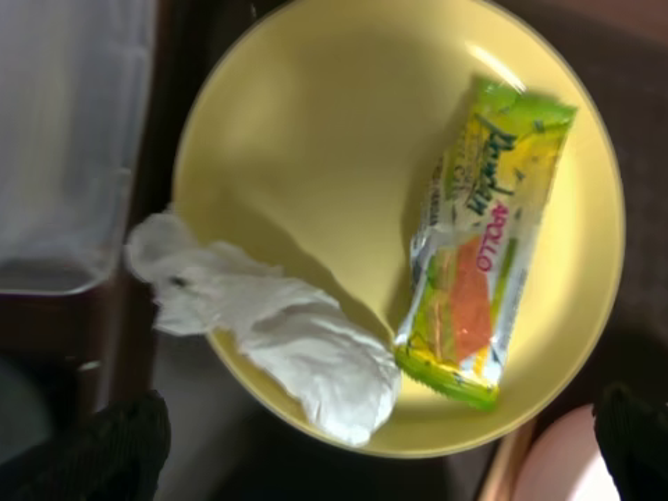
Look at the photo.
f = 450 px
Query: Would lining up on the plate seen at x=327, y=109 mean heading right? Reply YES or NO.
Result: NO.
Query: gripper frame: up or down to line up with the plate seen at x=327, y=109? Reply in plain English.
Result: In the gripper frame, pointing straight at the plate seen at x=327, y=109 requires the gripper to move up.
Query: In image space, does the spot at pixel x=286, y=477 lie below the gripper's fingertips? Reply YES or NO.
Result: YES.
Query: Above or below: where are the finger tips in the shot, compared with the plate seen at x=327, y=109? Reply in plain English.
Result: In the shot, the finger tips are below the plate seen at x=327, y=109.
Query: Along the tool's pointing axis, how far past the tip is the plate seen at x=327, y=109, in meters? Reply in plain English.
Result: To be level with the plate seen at x=327, y=109, the gripper must still advance 0.118 meters.
